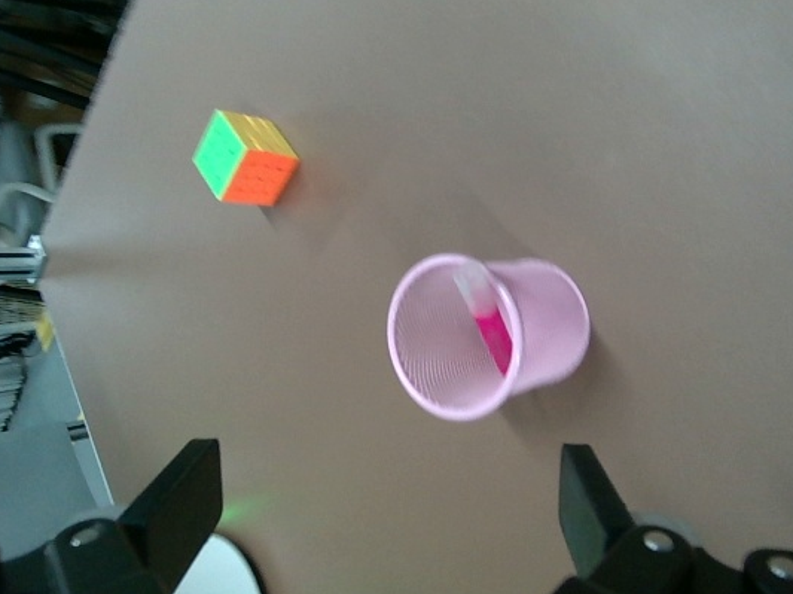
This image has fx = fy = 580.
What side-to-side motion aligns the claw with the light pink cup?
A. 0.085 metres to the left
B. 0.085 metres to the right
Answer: B.
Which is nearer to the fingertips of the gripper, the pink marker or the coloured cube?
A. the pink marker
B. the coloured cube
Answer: A.
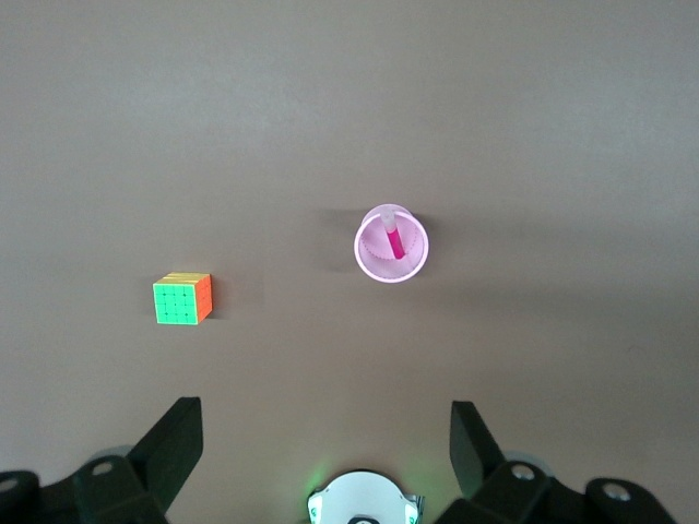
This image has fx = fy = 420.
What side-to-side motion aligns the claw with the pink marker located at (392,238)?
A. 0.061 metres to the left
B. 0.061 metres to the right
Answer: B.
